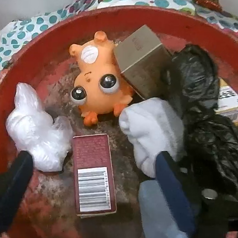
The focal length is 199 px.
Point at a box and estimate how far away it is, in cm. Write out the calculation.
Location: (93, 174)
Opposite edges: (73, 177), (113, 173)
Size in the image = √((113 − 73)² + (177 − 173)²) = 40 px
True size ≈ 2.9 cm
Depth = focal length × true size / size in the image = 199 × 2.9 / 40 = 14.4 cm
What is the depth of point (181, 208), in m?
0.07
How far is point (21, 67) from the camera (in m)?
0.20
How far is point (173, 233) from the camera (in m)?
0.11
